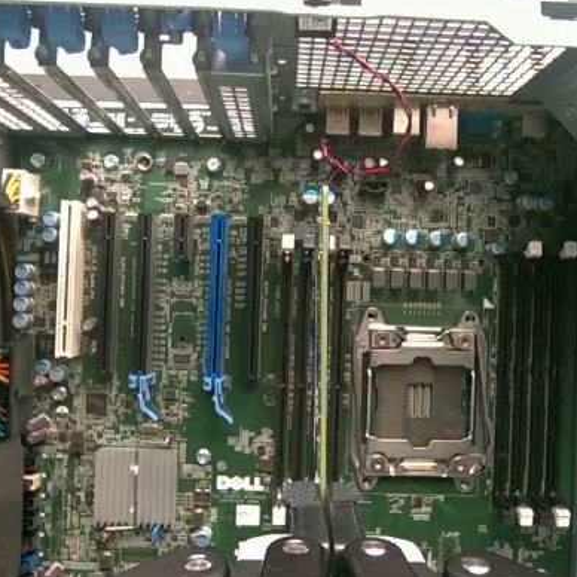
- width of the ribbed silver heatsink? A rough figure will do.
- 5 centimetres.
